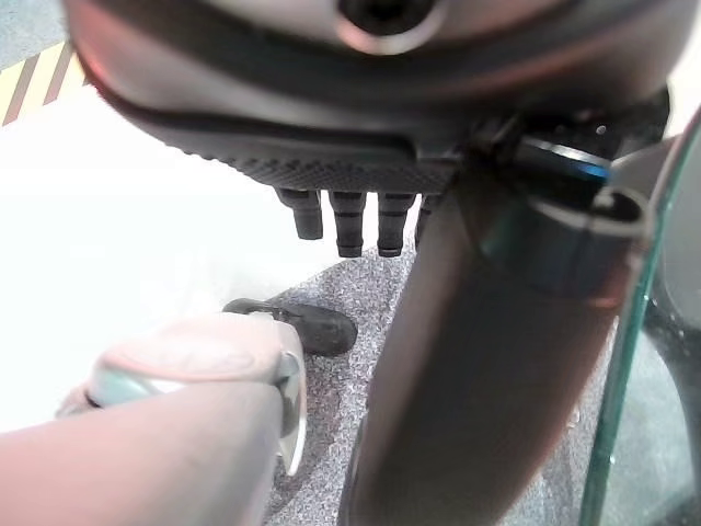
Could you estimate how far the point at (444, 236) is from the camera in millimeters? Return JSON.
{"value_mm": 68}

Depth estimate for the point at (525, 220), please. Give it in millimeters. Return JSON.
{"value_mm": 57}

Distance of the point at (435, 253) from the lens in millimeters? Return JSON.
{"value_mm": 71}

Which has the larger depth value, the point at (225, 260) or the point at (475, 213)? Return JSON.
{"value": "point at (225, 260)"}

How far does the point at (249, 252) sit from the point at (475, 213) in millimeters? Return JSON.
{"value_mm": 511}

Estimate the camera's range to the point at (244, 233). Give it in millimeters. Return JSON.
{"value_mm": 528}

